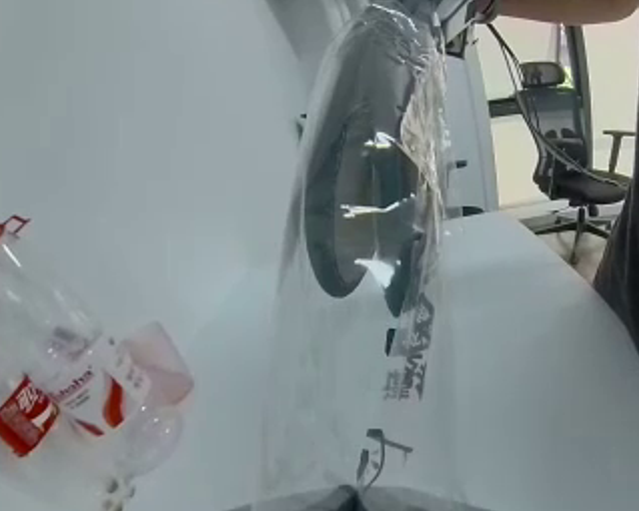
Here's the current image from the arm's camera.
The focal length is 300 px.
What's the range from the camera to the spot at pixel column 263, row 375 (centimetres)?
About 36.0 cm
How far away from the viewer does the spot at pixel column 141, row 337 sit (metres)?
About 0.364 m
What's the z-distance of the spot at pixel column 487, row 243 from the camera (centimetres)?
About 46.7 cm
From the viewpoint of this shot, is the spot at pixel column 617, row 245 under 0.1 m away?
Nope
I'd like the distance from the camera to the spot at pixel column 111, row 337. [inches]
About 10.8 in
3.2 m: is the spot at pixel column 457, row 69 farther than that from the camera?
Nope
